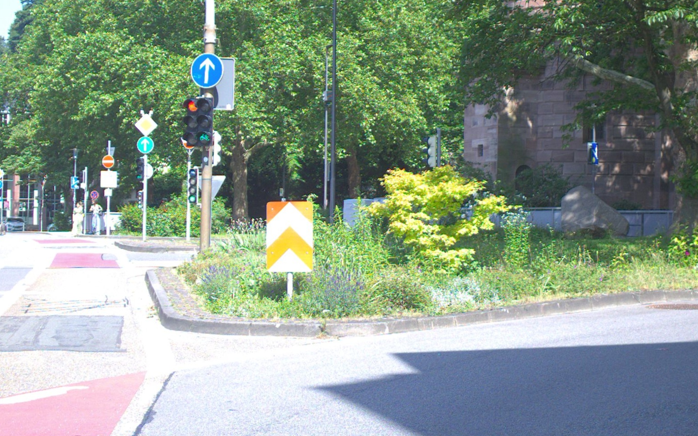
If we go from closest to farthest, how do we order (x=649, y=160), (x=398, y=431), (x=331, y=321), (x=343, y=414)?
(x=398, y=431), (x=343, y=414), (x=331, y=321), (x=649, y=160)

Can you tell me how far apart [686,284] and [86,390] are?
10795mm

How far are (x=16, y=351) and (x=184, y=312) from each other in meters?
3.11

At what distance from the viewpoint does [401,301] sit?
17123 mm

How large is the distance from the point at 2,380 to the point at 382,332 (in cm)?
478

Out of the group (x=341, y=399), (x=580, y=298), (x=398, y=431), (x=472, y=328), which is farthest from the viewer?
(x=580, y=298)

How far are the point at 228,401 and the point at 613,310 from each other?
8886 millimetres

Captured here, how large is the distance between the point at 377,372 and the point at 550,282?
23.1 feet

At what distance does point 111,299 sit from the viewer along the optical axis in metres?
21.7

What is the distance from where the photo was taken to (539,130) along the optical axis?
61.5 m

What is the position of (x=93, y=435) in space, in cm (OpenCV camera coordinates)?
(-161, 136, 978)

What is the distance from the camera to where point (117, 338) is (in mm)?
15821

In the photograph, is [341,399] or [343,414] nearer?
[343,414]

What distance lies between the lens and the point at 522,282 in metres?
18.8

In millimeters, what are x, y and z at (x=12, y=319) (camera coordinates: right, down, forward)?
(-3985, 1195, 18309)

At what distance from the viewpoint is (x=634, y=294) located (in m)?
19.5

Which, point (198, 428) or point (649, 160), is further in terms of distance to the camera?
point (649, 160)

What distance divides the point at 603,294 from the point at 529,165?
138ft

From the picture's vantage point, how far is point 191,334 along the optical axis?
16.2 metres

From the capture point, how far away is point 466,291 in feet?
60.4

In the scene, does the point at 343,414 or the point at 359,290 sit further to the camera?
the point at 359,290

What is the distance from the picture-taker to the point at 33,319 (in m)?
18.3

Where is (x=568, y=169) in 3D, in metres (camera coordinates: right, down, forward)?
(7.93, -1.74, 56.15)
